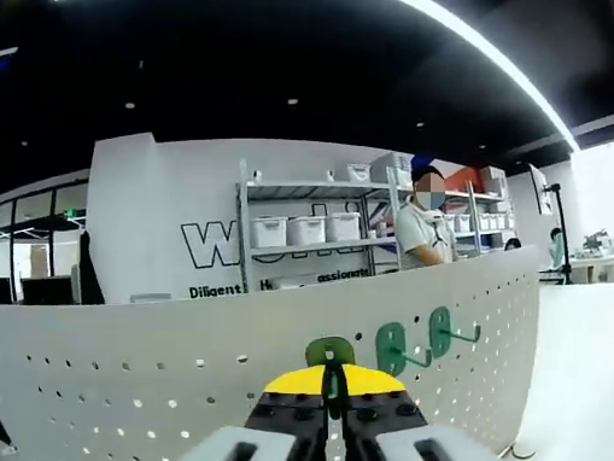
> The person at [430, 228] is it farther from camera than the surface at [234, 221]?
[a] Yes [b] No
b
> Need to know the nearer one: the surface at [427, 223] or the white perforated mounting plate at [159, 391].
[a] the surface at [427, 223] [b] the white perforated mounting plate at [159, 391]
b
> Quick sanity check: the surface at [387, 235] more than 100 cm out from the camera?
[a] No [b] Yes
b
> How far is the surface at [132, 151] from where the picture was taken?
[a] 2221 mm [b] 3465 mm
a
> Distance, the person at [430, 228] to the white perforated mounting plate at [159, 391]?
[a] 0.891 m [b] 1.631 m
b
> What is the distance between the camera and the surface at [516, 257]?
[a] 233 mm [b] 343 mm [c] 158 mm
a
